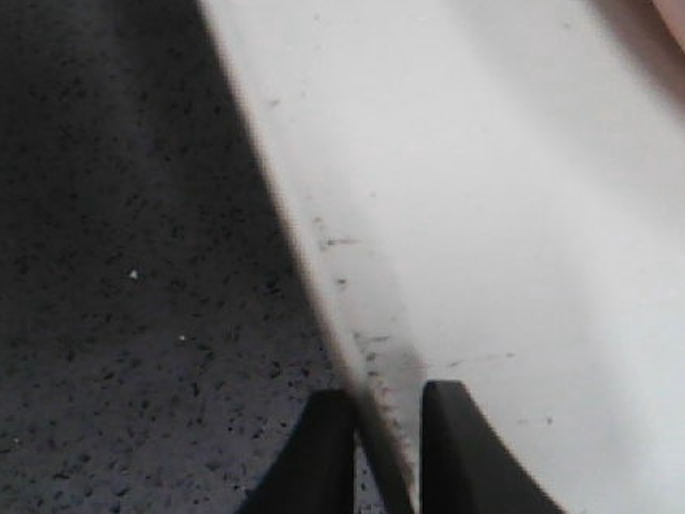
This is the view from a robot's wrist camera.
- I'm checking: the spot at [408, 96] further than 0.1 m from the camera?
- Yes
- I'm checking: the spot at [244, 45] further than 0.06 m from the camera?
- Yes
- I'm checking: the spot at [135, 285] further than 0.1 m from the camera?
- Yes
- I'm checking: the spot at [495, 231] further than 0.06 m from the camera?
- Yes
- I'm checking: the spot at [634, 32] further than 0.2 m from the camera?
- No
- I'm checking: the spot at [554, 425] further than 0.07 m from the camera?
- Yes
